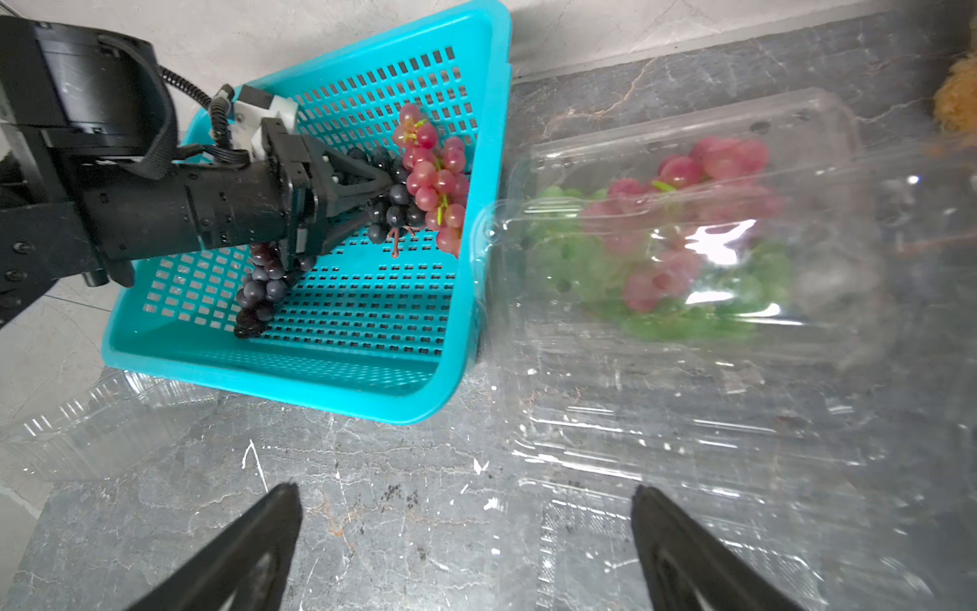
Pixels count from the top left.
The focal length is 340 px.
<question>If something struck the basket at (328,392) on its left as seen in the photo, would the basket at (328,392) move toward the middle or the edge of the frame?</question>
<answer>The middle.</answer>
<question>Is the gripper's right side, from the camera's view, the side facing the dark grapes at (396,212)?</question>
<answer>No.</answer>
